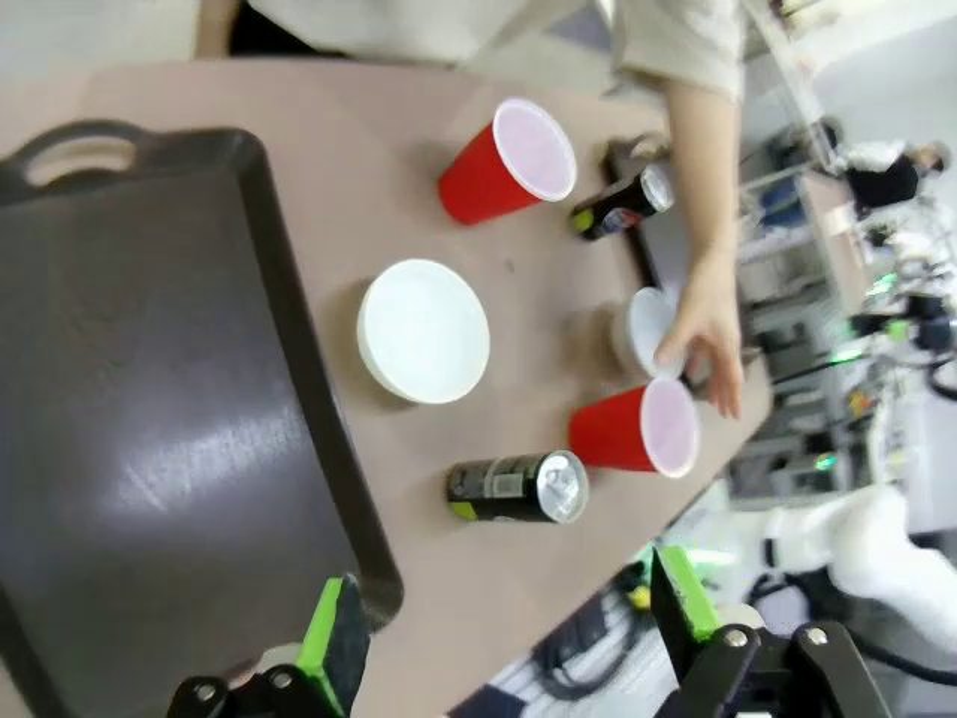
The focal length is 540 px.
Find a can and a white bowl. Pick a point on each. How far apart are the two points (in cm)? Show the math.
Can: at (533, 486), depth: about 38.3 cm
White bowl: at (423, 325), depth: about 43.9 cm
Gap across the image: about 14.6 cm
Depth gap = 43.9 - 38.3 = 5.6 cm
Total distance = sqrt(gap across the image^2 + depth gap^2) = sqrt(14.6^2 + 5.6^2) = 15.6 cm
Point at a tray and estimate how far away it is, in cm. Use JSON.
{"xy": [177, 530], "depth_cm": 31.1}
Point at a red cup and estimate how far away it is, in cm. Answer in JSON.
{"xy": [516, 183], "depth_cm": 44.7}
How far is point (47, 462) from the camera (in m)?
0.253
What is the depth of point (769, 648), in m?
0.084
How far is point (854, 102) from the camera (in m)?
2.707
